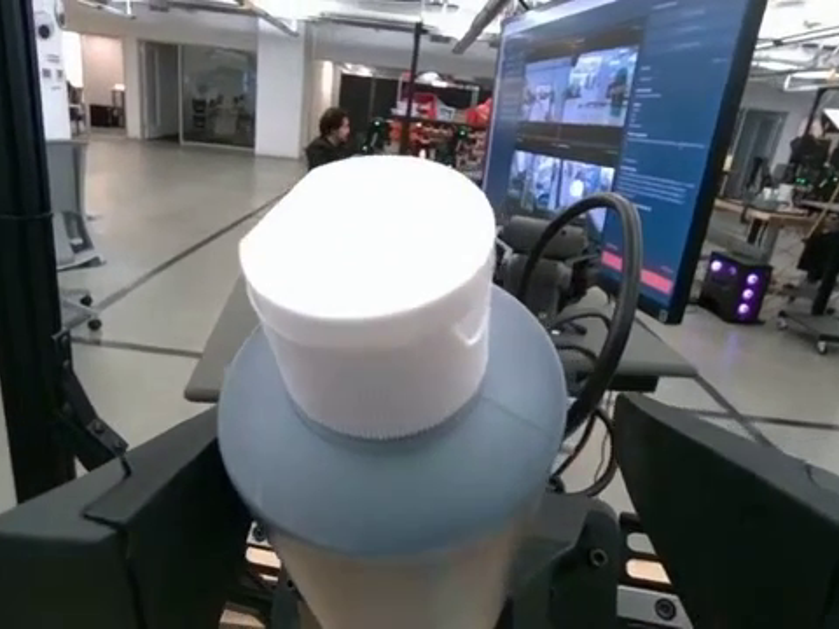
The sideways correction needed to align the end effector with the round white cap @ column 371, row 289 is 1.2 centimetres left.
